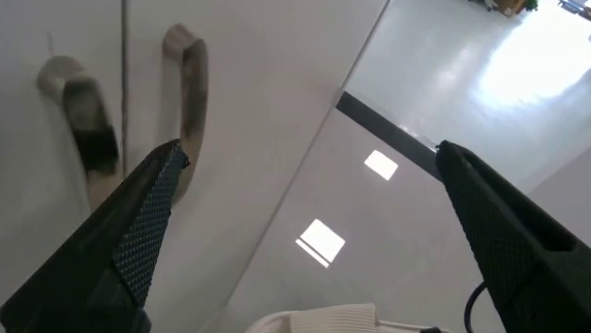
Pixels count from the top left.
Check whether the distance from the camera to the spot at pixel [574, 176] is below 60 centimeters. No.
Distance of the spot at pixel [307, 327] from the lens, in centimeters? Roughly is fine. Along the camera's viewing axis, the spot at pixel [307, 327] is 29 centimeters out.
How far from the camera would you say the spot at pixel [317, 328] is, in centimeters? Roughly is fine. From where the picture was taken, the spot at pixel [317, 328] is about 29 centimeters away.
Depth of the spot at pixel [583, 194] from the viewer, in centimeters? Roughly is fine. The distance from the camera to the spot at pixel [583, 194] is 101 centimeters.
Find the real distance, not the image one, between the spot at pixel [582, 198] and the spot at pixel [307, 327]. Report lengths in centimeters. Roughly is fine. Between the spot at pixel [582, 198] and the spot at pixel [307, 327], the distance is 111 centimeters.
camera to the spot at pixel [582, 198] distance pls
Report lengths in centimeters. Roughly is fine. From the lens, the spot at pixel [582, 198] is about 101 centimeters away.
